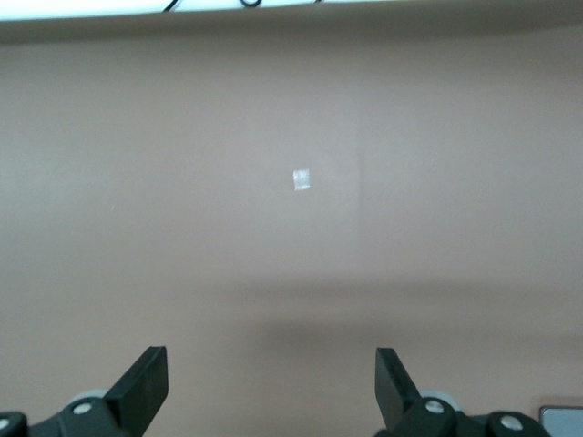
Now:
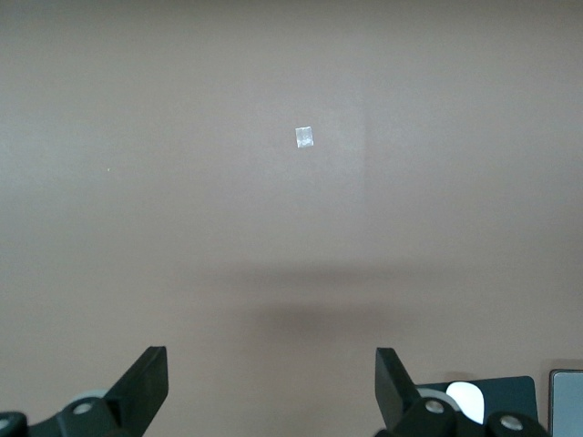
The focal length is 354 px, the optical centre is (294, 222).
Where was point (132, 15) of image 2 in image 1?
[140, 63]
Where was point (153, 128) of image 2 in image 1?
[157, 169]
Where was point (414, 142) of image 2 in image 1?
[406, 185]
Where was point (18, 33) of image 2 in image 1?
[33, 79]
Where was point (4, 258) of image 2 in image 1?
[6, 291]
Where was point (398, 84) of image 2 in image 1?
[390, 131]
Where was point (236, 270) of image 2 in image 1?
[235, 306]
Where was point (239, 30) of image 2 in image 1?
[240, 79]
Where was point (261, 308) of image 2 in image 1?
[259, 343]
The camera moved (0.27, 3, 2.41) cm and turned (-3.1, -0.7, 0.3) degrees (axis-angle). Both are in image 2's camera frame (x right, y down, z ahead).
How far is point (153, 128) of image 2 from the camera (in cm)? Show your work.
Same point in image 1: (157, 169)
Lens distortion: small
With the camera's turn undone = (157, 169) rotated by (3.1, 0.7, -0.3) degrees = (160, 150)
Shift in y = 150 − 128 = 22 px
Pixels from centre = 150 − 222 = -72 px
Depth = (focal length × move down − pixels from centre × move ahead) ÷ shift = (354 × 3 − (-72) × 2.41) ÷ 22 = (1062 − (-173.52)) ÷ 22 = 1235.52 ÷ 22 = 56.2 cm
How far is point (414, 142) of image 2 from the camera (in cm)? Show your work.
Same point in image 1: (406, 185)
Lens distortion: small
With the camera's turn undone = (406, 185) rotated by (3.1, 0.7, -0.3) degrees = (411, 165)
Shift in y = 165 − 142 = 23 px
Pixels from centre = 165 − 222 = -57 px
Depth = (focal length × move down − pixels from centre × move ahead) ÷ shift = (354 × 3 − (-57) × 2.41) ÷ 23 = (1062 − (-137.37)) ÷ 23 = 1199.37 ÷ 23 = 52.1 cm
